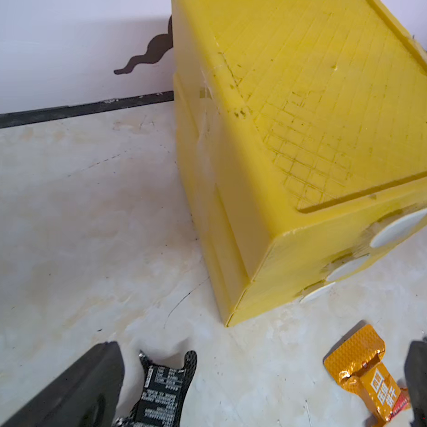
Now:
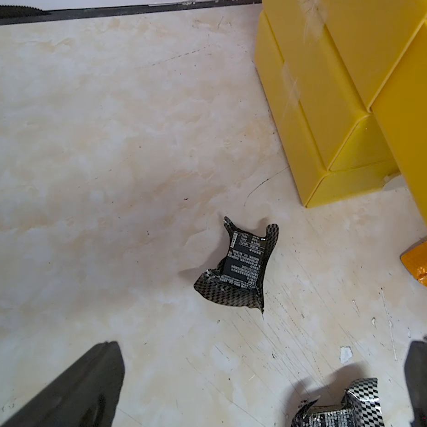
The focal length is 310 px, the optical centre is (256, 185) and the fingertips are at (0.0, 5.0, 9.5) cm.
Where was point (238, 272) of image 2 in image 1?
[153, 417]
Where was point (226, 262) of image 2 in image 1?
[140, 407]
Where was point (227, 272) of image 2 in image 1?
[141, 419]
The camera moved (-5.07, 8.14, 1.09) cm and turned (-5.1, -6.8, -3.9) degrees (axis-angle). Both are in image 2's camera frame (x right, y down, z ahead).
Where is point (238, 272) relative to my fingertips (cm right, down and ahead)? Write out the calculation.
Same point in image 1: (153, 417)
Lens distortion: small, but non-square pixels can throw off triangulation
Depth ~ 27.4 cm
Right of the camera ~ -1.6 cm
Down from the camera ~ 7.2 cm
Offset = (right, down, depth) - fingertips = (-1.6, 7.2, 27.4) - (0.0, 5.0, 9.5) = (-1.6, 2.2, 17.9) cm
Between the fingers? no
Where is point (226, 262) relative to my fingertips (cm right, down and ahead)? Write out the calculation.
Same point in image 1: (140, 407)
Lens distortion: small, but non-square pixels can throw off triangulation
Depth ~ 27.7 cm
Right of the camera ~ -2.7 cm
Down from the camera ~ 6.5 cm
Offset = (right, down, depth) - fingertips = (-2.7, 6.5, 27.7) - (0.0, 5.0, 9.5) = (-2.7, 1.5, 18.2) cm
Between the fingers? no
